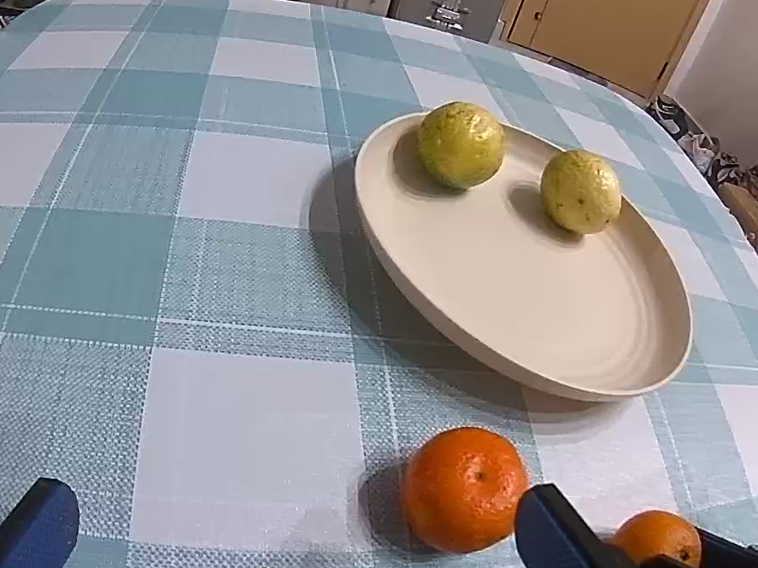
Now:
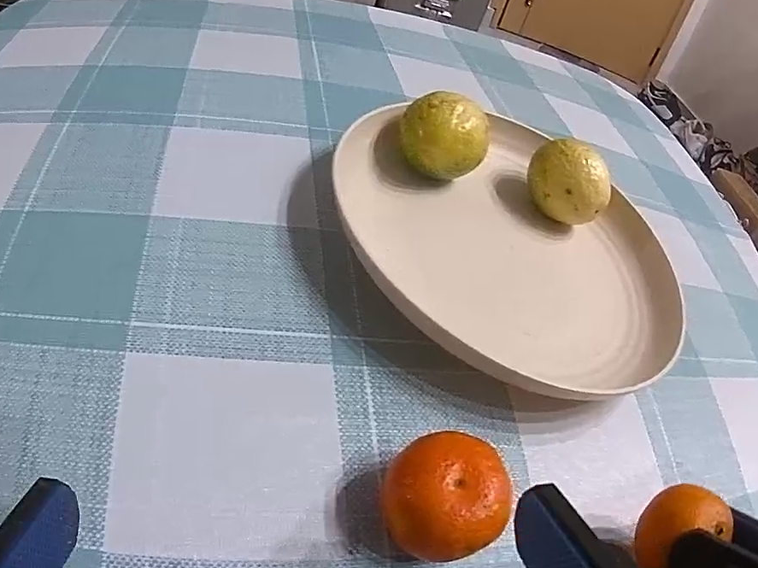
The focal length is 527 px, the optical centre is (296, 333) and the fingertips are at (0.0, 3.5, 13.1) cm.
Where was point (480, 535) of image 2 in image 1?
[500, 526]
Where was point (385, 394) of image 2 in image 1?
[405, 392]
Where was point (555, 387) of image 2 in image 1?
[569, 387]
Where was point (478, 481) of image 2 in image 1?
[497, 474]
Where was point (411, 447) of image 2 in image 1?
[430, 443]
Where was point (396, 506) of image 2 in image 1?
[416, 499]
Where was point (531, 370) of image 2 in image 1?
[546, 370]
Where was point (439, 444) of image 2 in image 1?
[459, 439]
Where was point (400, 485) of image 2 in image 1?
[421, 478]
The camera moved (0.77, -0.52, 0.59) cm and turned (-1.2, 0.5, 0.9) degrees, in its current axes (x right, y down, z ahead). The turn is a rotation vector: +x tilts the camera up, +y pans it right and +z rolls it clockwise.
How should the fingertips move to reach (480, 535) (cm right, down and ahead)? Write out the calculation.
Same point in image 1: (500, 526)
Lens distortion: large, but it mostly cancels out here
With the camera's turn undone = (500, 526) rotated by (1.2, -0.5, -0.9) degrees = (496, 510)
Shift in y = 510 - 535 = -25 px
Pixels from centre = 510 - 333 = 177 px
Depth = (focal length * move down - pixels from centre * move ahead) / shift = (527 * (-0.52) - 177 * 0.59) / (-25) = (-274.04 - 104.43) / (-25) = -378.47 / (-25) = 15.1 cm
Right of the camera ~ 5.8 cm
Down from the camera ~ 6.4 cm
From the fingertips = (right, down, depth) - fingertips = (5.8, 6.4, 15.1) - (0.0, 3.5, 13.1) = (5.8, 2.9, 2.0) cm
Between the fingers? no
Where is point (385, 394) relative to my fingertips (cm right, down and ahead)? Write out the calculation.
Same point in image 1: (405, 392)
Lens distortion: small
With the camera's turn undone = (405, 392) rotated by (1.2, -0.5, -0.9) degrees = (401, 379)
Shift in x = 401 - 385 = 16 px
Pixels from centre = 401 - 296 = 105 px
Depth = (focal length * move right - pixels from centre * move ahead) / shift = (527 * 0.77 - 105 * 0.59) / 16 = (405.79 - 61.95) / 16 = 343.84 / 16 = 21.5 cm
Right of the camera = (x - centre x) * depth / focal length = (385 - 296) * 21.5 / 527 = 3.6 cm
Down from the camera = (y - centre y) * depth / focal length = (394 - 333) * 21.5 / 527 = 2.5 cm
From the fingertips = (right, down, depth) - fingertips = (3.6, 2.5, 21.5) - (0.0, 3.5, 13.1) = (3.6, -1.0, 8.4) cm
Between the fingers? no
